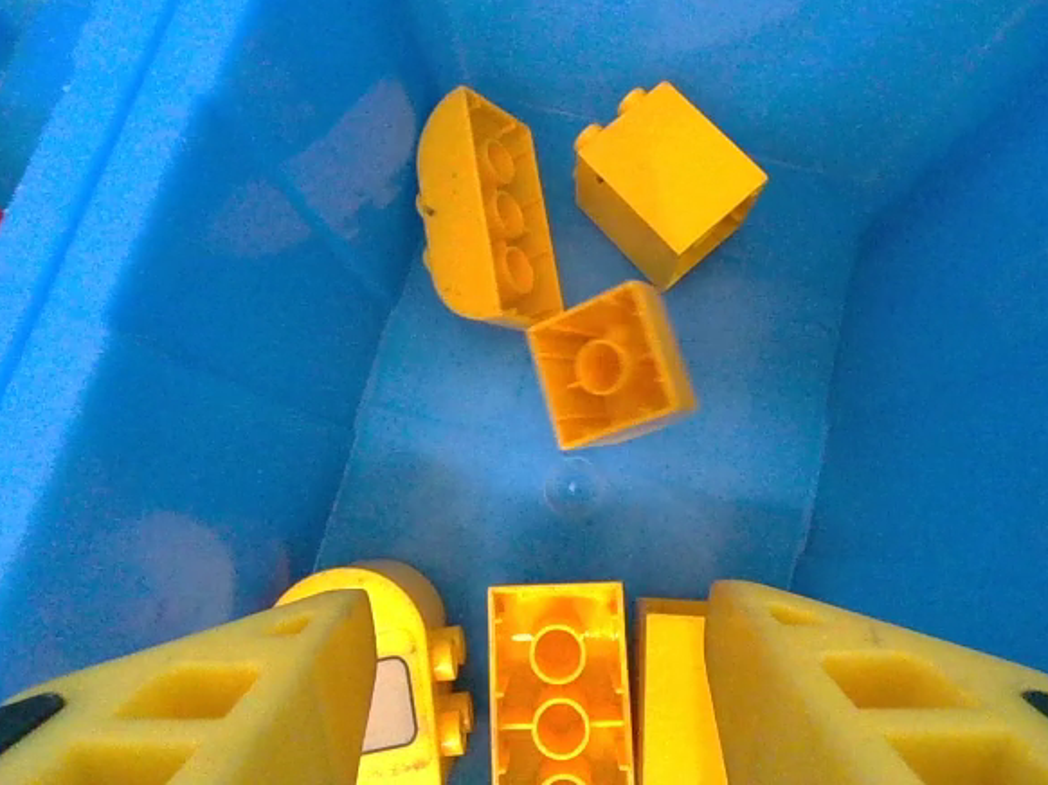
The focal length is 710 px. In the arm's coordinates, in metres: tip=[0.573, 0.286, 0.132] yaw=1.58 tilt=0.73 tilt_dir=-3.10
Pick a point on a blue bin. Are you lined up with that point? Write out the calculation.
Blue bin: at (220, 389)
Going straight down, the gripper lands at: (553, 595)
Offset right in the picture ≈ -0.058 m
Offset up in the picture ≈ 0.038 m
Picture right, in the arm's axes = (cos(yaw), sin(yaw)) = (cos(1.58), sin(1.58)) = (-0.009, 1.000)
Picture up, in the arm's axes = (-sin(yaw), cos(yaw)) = (-1.000, -0.009)
Move = offset right × picture right + offset up × picture up = -0.058 × (-0.009, 1.000) + 0.038 × (-1.000, -0.009) = (-0.037, -0.058) m
New position = tip + move = (0.573, 0.286) + (-0.037, -0.058) = (0.536, 0.228) m
Length of the move = √((-0.037)² + (-0.058)²) = 0.069 m
Lined up (within 0.02 m)? 0.069 ≥ 0.02, so no
